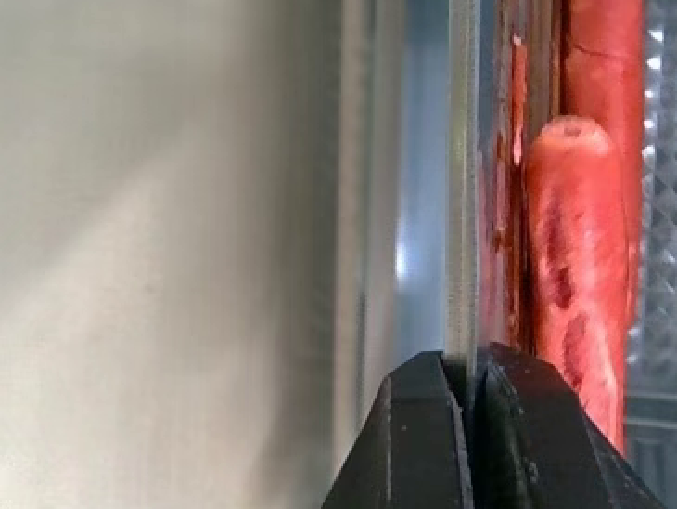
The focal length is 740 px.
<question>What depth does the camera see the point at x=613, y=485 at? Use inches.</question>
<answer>2.5</answer>
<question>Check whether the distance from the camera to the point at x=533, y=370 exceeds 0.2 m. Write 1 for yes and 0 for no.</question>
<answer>0</answer>
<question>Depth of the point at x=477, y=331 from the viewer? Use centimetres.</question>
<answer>8.7</answer>
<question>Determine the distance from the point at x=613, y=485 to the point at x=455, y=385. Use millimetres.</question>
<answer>25</answer>
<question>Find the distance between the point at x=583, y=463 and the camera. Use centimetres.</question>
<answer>6.6</answer>
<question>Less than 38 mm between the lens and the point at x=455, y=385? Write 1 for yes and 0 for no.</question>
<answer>0</answer>
